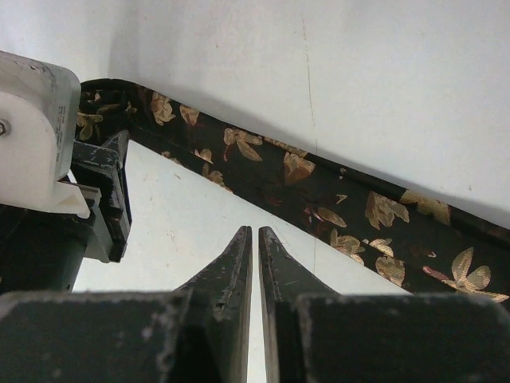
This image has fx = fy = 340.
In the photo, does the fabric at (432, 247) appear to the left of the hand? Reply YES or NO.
NO.
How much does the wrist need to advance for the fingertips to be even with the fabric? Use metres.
Approximately 0.018 meters.
